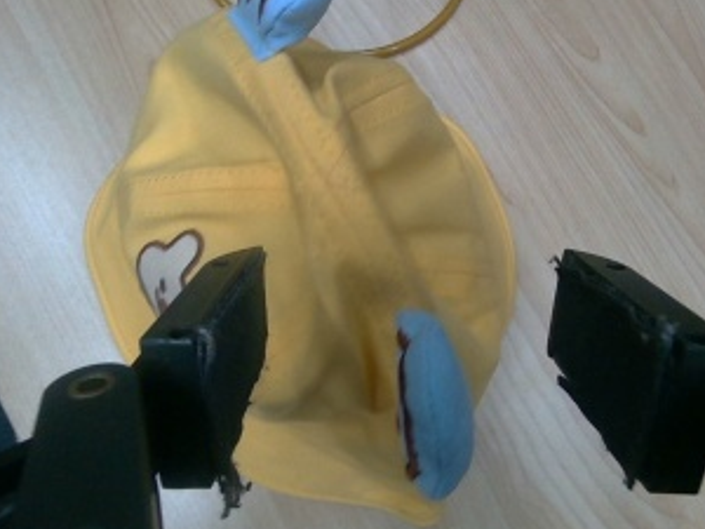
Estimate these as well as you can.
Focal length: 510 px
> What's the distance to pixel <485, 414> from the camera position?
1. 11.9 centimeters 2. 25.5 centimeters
2. 25.5 centimeters
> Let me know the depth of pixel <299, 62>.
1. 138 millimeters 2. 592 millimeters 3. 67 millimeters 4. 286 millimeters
1. 138 millimeters
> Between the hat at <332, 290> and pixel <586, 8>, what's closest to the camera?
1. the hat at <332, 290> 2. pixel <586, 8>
1. the hat at <332, 290>
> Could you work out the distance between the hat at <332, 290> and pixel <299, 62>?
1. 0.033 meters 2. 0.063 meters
2. 0.063 meters
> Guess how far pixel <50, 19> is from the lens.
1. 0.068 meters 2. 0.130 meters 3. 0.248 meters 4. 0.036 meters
3. 0.248 meters
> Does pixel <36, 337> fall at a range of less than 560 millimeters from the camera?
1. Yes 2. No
1. Yes
